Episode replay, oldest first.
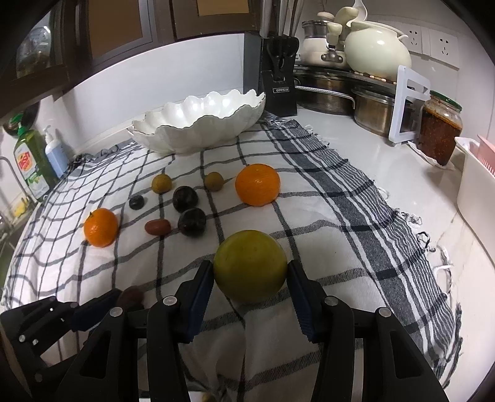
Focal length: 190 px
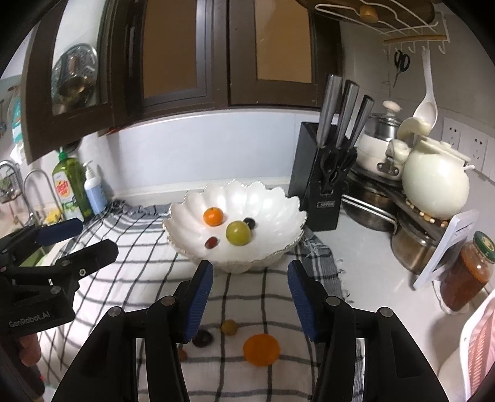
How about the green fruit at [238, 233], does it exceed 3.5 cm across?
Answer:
Yes.
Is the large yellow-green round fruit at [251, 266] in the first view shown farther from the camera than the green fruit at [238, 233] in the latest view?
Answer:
No.
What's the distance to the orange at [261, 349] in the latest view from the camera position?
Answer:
17.8 cm.
